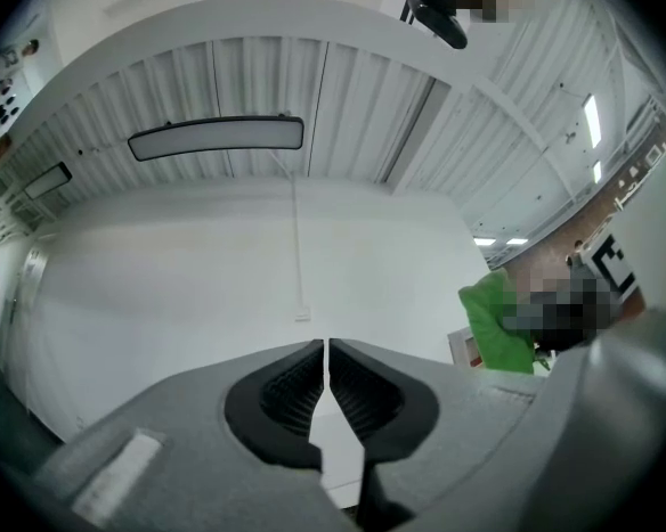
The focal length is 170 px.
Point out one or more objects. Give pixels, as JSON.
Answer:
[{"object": "green cloth", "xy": [493, 324]}]

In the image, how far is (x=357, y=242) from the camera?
4.321 feet

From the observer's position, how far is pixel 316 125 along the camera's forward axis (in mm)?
1121

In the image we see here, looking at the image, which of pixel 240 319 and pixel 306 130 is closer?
pixel 240 319

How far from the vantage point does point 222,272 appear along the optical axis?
99.3cm

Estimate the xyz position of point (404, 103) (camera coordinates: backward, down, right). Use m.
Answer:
(-0.997, -1.310, 0.590)

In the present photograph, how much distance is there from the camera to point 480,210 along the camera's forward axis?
2445 millimetres

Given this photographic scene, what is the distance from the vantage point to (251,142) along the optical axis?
2.751ft

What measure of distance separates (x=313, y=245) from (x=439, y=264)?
1127mm

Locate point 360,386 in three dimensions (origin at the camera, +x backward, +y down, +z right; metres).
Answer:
(-0.078, 0.062, 0.014)

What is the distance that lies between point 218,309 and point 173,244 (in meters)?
0.643

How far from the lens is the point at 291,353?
0.288 ft

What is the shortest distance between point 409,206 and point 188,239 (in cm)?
203.9

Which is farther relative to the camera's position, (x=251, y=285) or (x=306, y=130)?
(x=306, y=130)

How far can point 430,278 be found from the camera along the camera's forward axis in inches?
51.96

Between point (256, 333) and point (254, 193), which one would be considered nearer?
point (256, 333)

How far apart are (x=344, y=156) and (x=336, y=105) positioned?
1.583 feet

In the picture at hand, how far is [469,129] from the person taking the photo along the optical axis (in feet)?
3.819
